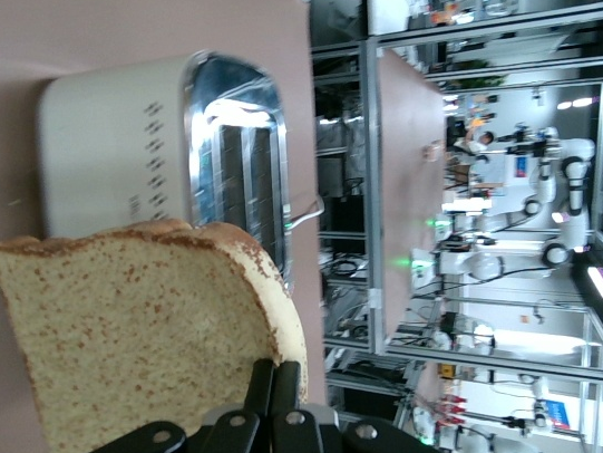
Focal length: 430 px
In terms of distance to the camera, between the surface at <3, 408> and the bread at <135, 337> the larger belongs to the surface at <3, 408>.
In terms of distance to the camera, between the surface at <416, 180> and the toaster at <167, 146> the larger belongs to the surface at <416, 180>.
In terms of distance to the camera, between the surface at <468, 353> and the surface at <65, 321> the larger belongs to the surface at <468, 353>.
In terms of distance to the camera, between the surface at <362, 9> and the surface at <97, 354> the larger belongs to the surface at <362, 9>.
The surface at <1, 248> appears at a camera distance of seven inches.
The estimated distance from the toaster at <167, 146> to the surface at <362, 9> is fifty-nine inches.
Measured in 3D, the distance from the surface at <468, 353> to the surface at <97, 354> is sixty-three inches.
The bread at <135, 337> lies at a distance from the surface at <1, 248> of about three inches.
